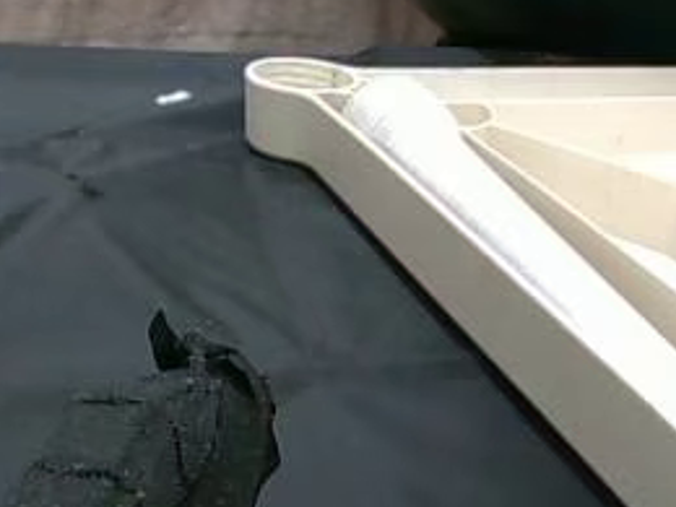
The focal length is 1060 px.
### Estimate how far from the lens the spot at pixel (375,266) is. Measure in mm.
390 millimeters

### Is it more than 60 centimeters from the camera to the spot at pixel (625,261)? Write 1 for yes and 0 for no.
0

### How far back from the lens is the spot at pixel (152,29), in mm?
868 millimeters

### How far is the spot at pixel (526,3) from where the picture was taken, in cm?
66.8 centimeters

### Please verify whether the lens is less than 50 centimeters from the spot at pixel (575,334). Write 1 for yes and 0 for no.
1

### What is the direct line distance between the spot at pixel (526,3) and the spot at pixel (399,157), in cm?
30.6 centimeters

